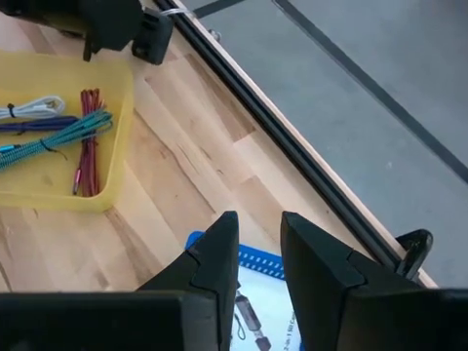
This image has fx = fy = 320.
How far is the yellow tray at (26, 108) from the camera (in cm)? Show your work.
Real size ≈ 19.0 cm
Edges: (21, 206), (30, 54)
Apparent size = sqrt((30 - 21)^2 + (206 - 54)^2) = 152 px
Distance from the camera = focal length * real size / apparent size = 320 * 19.0 / 152 = 40.0 cm
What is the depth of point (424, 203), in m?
1.401
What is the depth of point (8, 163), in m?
0.382
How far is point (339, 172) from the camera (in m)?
1.411
